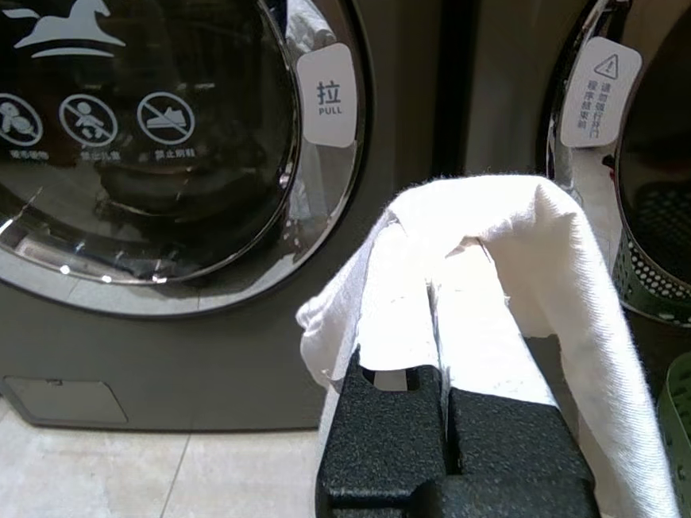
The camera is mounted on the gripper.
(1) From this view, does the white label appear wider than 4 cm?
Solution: Yes.
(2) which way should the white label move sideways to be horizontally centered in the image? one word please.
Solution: Left.
